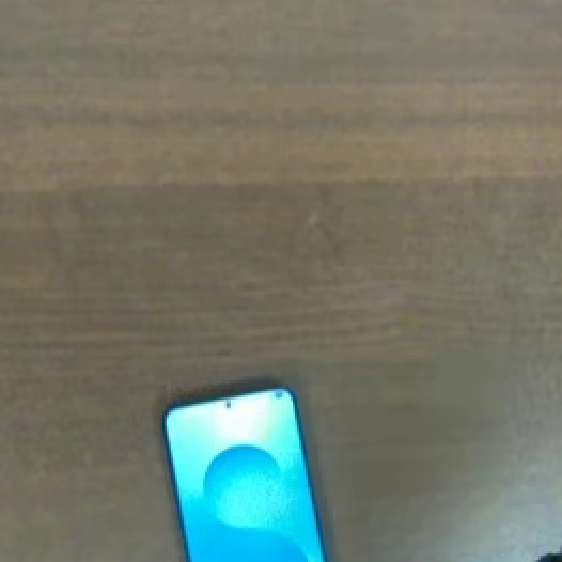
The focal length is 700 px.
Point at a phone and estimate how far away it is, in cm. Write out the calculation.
Location: (233, 432)
Edges: (186, 551), (318, 525)
Apparent size = √((318 − 186)² + (551 − 525)²) = 135 px
Actual size ≈ 7.4 cm
Distance from the camera = focal length × actual size / apparent size = 700 × 7.4 / 135 = 38.4 cm
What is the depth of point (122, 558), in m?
0.379
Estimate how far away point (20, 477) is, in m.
0.375
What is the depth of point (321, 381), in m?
0.402
